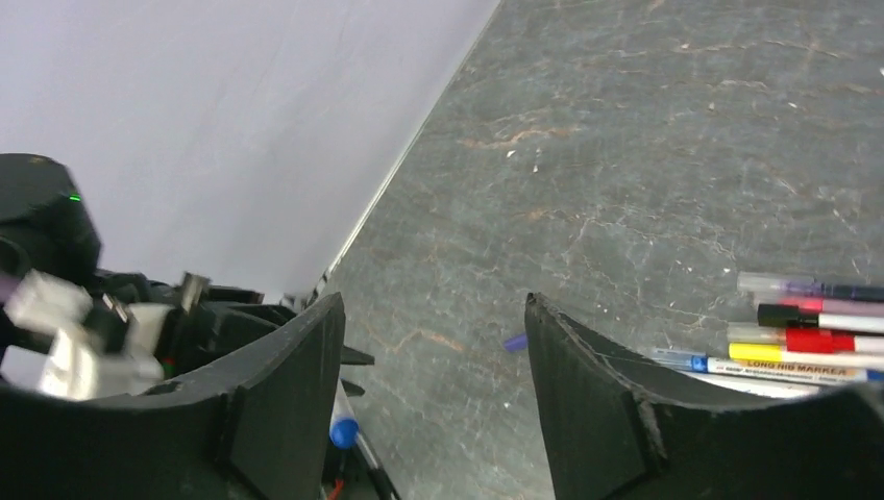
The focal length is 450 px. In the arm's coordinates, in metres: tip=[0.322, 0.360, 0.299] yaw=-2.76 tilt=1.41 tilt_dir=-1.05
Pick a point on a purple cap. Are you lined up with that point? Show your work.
Purple cap: pixel (515, 341)
Spot straight below the gripper: (670, 403)
Gap right in the picture: about -0.128 m
Gap up in the picture: about 0.071 m
Picture right, in the arm's axes = (cos(yaw), sin(yaw)) = (cos(-2.76), sin(-2.76)) = (-0.928, -0.372)
Picture up, in the arm's axes = (-sin(yaw), cos(yaw)) = (0.372, -0.928)
Move = gap right * picture right + gap up * picture up = -0.128 * (-0.928, -0.372) + 0.071 * (0.372, -0.928) = (0.145, -0.018) m
Goal = tip + move = (0.322, 0.360) + (0.145, -0.018) = (0.467, 0.342) m
Distance to move = sqrt(0.145^2 + (-0.018)^2) = 0.146 m
Lined up (within 0.02 m)? 0.146 >= 0.02, so no
